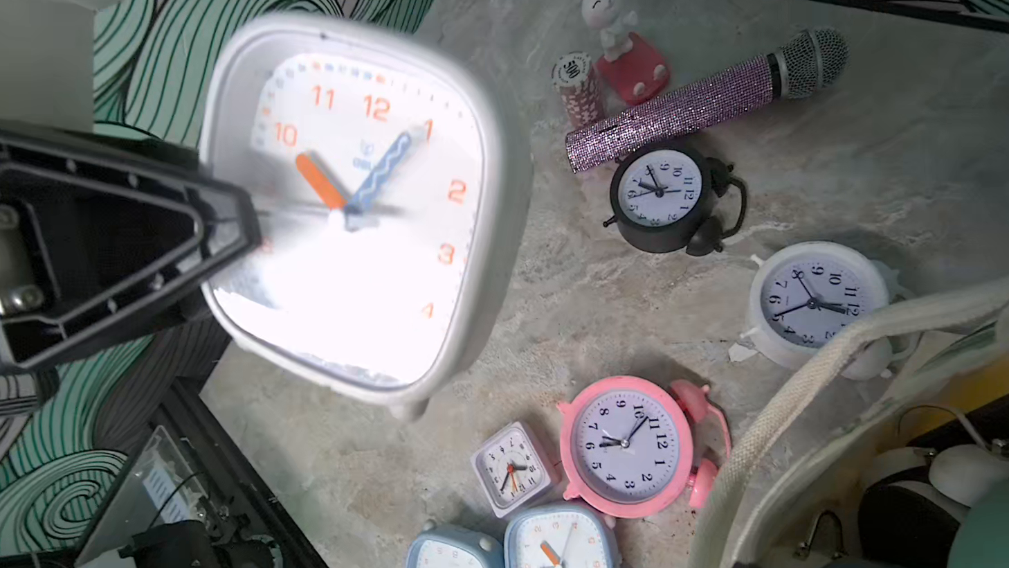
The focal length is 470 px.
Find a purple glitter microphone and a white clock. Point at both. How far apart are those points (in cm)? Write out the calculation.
Purple glitter microphone: at (803, 66), depth ~ 39.2 cm
White clock: at (374, 152), depth ~ 12.8 cm
Gap across the image ~ 33.8 cm
Depth gap = 39.2 - 12.8 = 26.4 cm
Distance = sqrt(gap across the image**2 + depth gap**2) = sqrt(33.8**2 + 26.4**2) = 42.9 cm
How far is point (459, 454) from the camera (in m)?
0.476
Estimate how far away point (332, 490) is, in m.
0.528
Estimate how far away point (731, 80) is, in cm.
41.8
